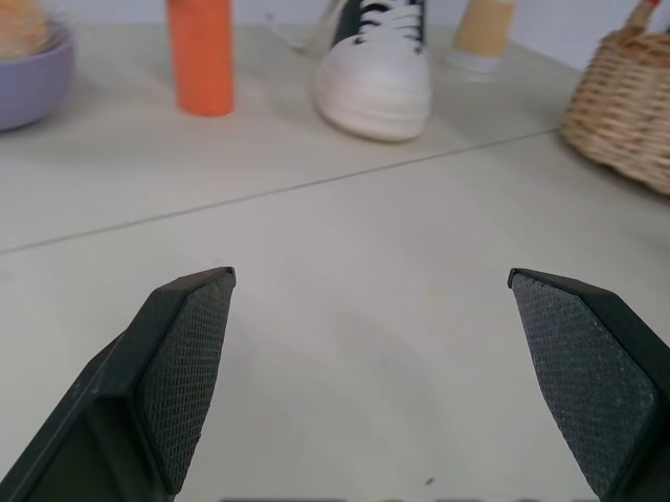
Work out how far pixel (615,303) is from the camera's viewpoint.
0.072 m
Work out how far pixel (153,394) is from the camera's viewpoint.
0.062 m
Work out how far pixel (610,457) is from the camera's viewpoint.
0.066 m
